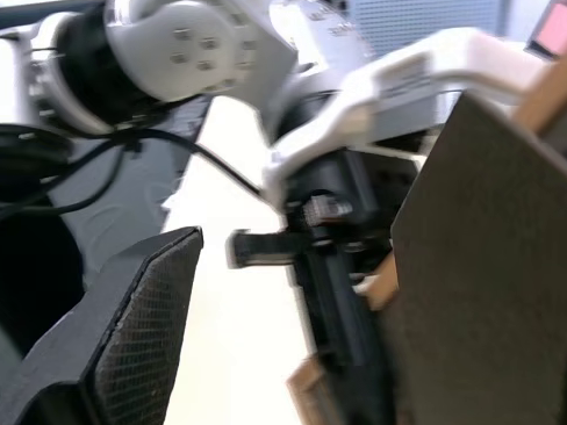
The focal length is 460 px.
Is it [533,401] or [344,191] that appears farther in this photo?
[344,191]

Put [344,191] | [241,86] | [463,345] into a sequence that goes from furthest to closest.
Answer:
[241,86] → [344,191] → [463,345]

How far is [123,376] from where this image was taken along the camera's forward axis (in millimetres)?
67

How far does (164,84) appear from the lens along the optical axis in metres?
0.22

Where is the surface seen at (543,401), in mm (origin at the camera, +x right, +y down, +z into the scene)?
(46, 34, 79)

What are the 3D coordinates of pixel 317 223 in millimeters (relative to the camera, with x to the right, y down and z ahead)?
(12, 4, 163)

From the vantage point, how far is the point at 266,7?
0.21 metres

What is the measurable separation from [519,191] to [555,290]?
1.9cm

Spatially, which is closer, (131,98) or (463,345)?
(463,345)

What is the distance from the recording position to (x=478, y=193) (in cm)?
8.3

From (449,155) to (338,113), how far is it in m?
0.08

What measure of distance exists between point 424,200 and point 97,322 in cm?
6.7

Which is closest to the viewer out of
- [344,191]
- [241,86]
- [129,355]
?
[129,355]

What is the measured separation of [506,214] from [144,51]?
0.18 m

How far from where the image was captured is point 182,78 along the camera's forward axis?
0.22 m

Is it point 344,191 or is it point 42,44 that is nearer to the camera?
point 344,191

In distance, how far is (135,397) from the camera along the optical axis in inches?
2.75

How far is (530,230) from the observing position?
8.1 cm

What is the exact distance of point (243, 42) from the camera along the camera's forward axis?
0.676 feet

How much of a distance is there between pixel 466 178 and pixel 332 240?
0.273ft

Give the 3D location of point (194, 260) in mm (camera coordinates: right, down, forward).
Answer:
(-19, 10, 99)

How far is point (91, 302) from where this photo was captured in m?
0.07

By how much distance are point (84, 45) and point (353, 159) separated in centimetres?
15.0
